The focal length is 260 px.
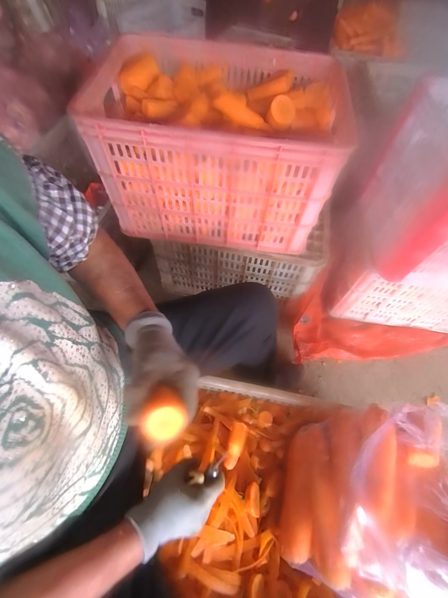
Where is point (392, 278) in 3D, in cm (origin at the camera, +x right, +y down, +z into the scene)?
(40.8, -4.5, 62.6)

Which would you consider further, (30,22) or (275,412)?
(30,22)

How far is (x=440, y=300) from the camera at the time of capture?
72.3 centimetres

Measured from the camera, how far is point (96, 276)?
13.06 inches

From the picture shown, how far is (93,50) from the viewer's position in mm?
1509

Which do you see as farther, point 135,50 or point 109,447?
point 135,50

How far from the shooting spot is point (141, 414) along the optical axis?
23.0cm

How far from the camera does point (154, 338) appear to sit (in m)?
0.292

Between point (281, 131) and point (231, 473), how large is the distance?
68.6 centimetres

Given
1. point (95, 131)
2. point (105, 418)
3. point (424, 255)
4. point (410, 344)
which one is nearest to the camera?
point (105, 418)

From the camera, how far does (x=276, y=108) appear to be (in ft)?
1.712

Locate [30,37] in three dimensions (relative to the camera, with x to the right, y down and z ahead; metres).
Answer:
(-0.897, -1.200, 1.308)

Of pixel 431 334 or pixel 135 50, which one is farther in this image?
pixel 431 334

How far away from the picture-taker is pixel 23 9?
1.205 meters

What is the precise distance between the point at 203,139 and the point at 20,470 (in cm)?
49.8

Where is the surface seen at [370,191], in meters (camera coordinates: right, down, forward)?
(0.414, -0.299, 0.748)

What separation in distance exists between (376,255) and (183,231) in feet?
1.648

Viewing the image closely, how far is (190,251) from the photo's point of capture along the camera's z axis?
75.5 cm

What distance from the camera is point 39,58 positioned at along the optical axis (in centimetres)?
135.4

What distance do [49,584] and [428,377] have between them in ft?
3.228

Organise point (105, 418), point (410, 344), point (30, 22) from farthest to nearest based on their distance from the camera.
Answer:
1. point (30, 22)
2. point (410, 344)
3. point (105, 418)

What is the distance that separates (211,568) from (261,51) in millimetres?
1040

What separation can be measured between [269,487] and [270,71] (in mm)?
916
